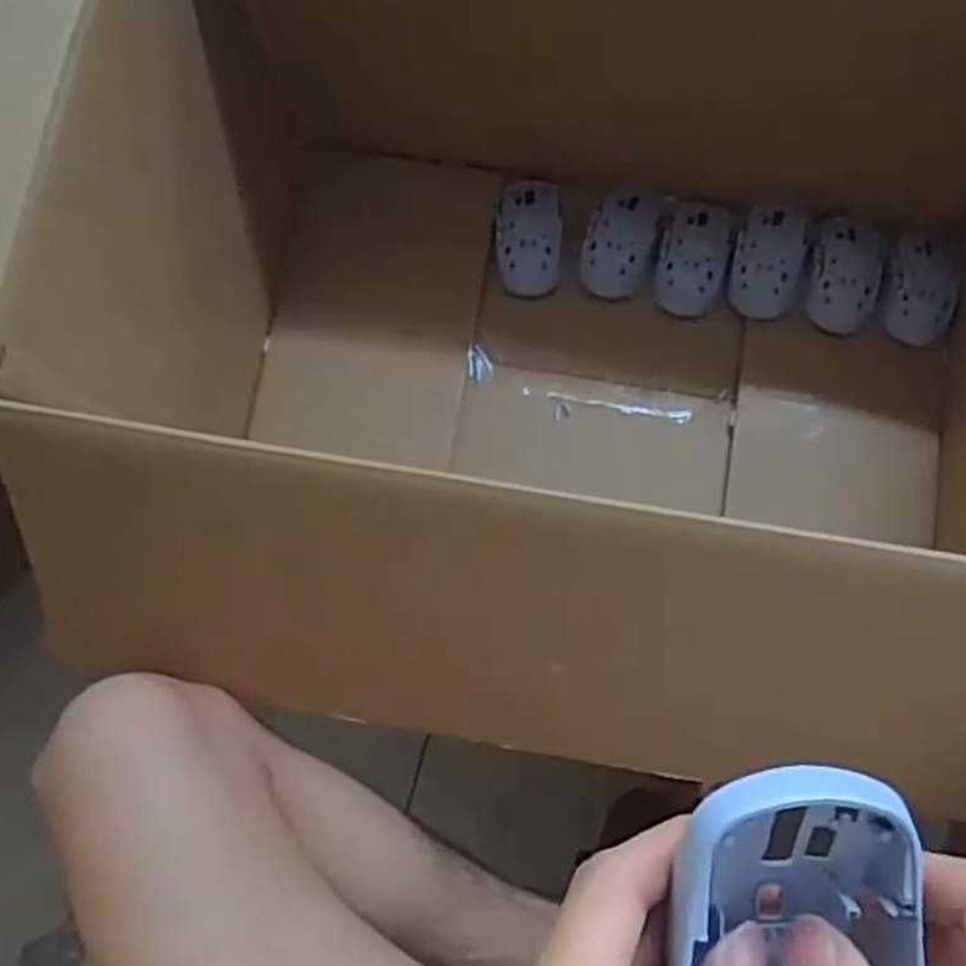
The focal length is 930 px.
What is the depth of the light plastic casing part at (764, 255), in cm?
77.4
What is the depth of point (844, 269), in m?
0.765
